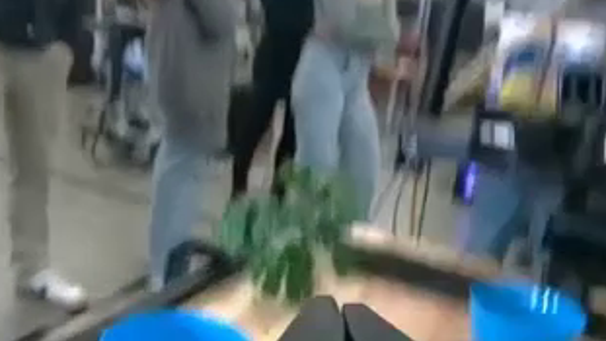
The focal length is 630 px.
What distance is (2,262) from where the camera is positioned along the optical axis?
2421 mm

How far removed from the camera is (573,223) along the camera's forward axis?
27.34 inches

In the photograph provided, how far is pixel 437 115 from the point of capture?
1.38 metres

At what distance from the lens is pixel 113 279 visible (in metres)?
2.36

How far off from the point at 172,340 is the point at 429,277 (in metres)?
0.34

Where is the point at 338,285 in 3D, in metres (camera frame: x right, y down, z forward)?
(0.039, 0.130, 0.706)

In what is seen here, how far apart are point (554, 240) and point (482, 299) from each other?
0.382ft

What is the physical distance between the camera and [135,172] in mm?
3561

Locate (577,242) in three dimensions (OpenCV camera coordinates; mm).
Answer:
(303, 80, 698)

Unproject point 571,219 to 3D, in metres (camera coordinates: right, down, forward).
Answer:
(0.293, 0.054, 0.692)

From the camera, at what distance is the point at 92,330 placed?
0.49 m

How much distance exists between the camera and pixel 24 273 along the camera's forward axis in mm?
2191

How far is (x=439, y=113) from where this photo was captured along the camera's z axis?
1.38 meters

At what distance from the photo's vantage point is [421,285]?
0.73m
